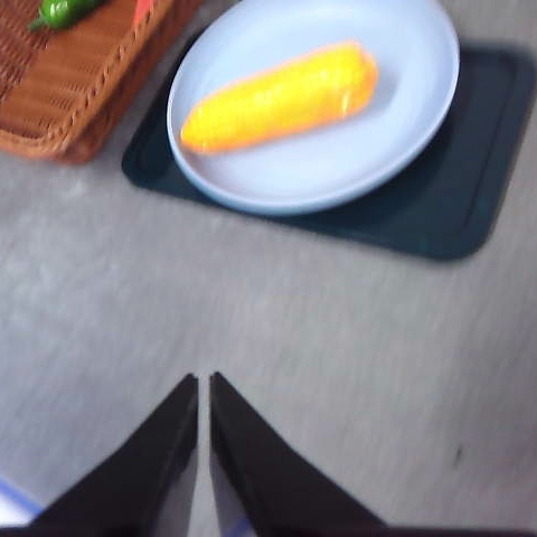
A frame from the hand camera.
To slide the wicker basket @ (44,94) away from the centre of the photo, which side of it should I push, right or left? right
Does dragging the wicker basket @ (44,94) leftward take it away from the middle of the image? yes
